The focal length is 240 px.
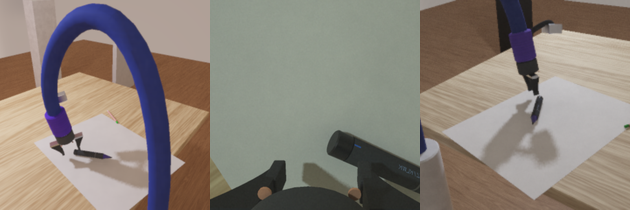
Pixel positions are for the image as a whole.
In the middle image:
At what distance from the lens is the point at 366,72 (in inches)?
6.81

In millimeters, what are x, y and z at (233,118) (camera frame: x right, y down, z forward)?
(-52, 9, 167)

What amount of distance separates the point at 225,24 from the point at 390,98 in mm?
122

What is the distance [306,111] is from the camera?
6.76 inches

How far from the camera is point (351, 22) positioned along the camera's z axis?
0.167 metres

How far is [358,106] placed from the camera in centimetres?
17.6

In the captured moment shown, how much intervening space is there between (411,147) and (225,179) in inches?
5.40

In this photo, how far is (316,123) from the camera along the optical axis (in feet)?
0.570

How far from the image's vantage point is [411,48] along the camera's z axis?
175 mm

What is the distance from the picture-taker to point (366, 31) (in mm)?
169

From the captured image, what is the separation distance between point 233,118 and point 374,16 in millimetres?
119

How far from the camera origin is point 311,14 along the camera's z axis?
0.163 m

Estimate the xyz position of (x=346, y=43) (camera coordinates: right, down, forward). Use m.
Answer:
(0.022, -0.043, 0.168)
